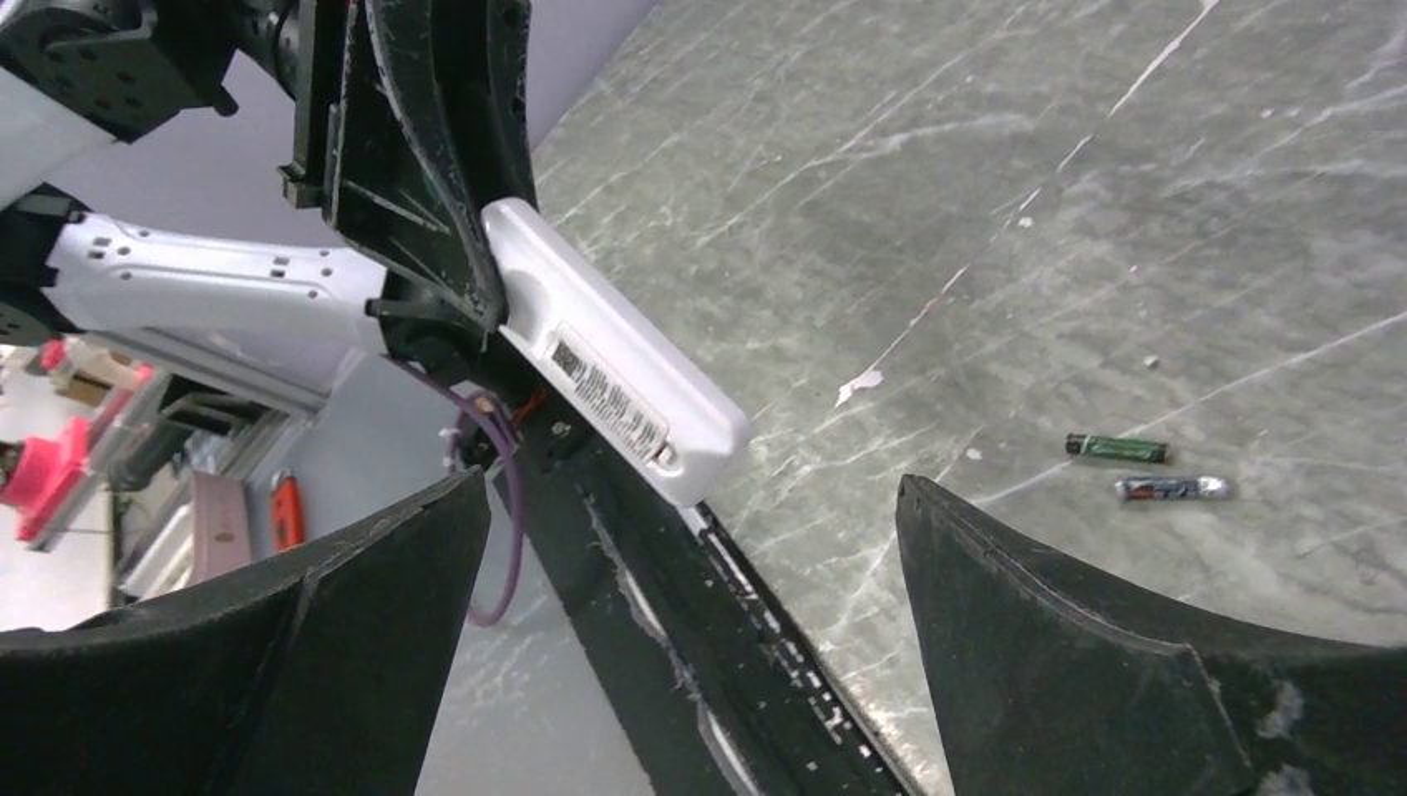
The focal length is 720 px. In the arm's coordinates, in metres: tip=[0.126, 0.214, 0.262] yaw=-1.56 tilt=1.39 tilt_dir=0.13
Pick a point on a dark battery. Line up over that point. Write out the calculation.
Dark battery: pixel (1097, 446)
Going straight down, the gripper lands at: (1012, 642)
Offset right in the picture ≈ 0.056 m
Offset up in the picture ≈ 0.082 m
Picture right, in the arm's axes = (cos(yaw), sin(yaw)) = (cos(-1.56), sin(-1.56)) = (0.011, -1.000)
Picture up, in the arm's axes = (-sin(yaw), cos(yaw)) = (1.000, 0.011)
Move = offset right · picture right + offset up · picture up = 0.056 · (0.011, -1.000) + 0.082 · (1.000, 0.011) = (0.083, -0.055) m
Target = tip + move = (0.126, 0.214) + (0.083, -0.055) = (0.209, 0.159) m
Distance to move = √(0.083² + (-0.055)²) = 0.100 m
Lined up before moving (within 0.02 m)? 0.100 ≥ 0.02, so no
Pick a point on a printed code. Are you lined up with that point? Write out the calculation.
Printed code: pixel (598, 390)
Going straight down, the gripper lands at: (1012, 642)
Offset right in the picture ≈ -0.078 m
Offset up in the picture ≈ 0.067 m
Picture right, in the arm's axes = (cos(yaw), sin(yaw)) = (cos(-1.56), sin(-1.56)) = (0.011, -1.000)
Picture up, in the arm's axes = (-sin(yaw), cos(yaw)) = (1.000, 0.011)
Move = offset right · picture right + offset up · picture up = -0.078 · (0.011, -1.000) + 0.067 · (1.000, 0.011) = (0.066, 0.079) m
Target = tip + move = (0.126, 0.214) + (0.066, 0.079) = (0.192, 0.293) m
Distance to move = √(0.066² + 0.079²) = 0.103 m
Lined up (within 0.02 m)? 0.103 ≥ 0.02, so no
